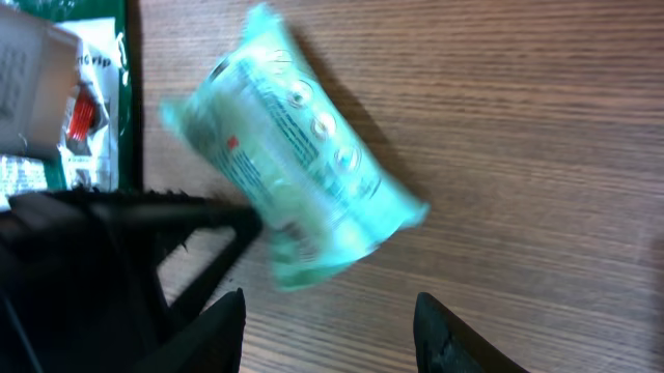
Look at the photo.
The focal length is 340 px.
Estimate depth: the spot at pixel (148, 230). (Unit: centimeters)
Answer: Somewhere near 12.4cm.
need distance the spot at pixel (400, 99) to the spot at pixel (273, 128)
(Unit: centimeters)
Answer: Looks like 6.4cm.
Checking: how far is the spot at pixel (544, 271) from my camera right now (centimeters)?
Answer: Around 15.4cm.
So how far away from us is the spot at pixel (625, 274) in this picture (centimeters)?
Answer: Around 14.4cm.
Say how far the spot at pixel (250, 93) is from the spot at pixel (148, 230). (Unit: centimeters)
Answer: They're about 7.9cm apart.
